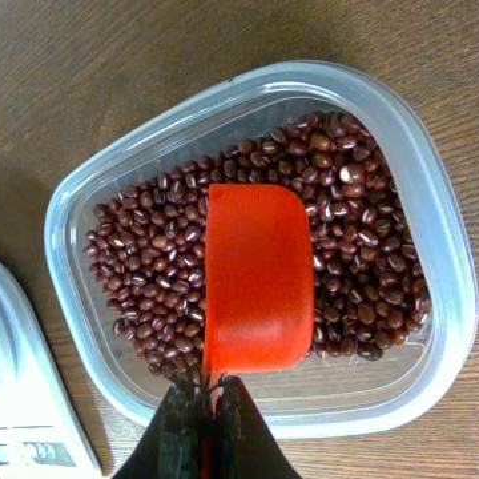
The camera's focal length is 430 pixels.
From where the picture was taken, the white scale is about 35.2 cm away.
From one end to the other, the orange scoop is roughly 4.8 cm.
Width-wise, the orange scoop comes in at 2.7 cm.
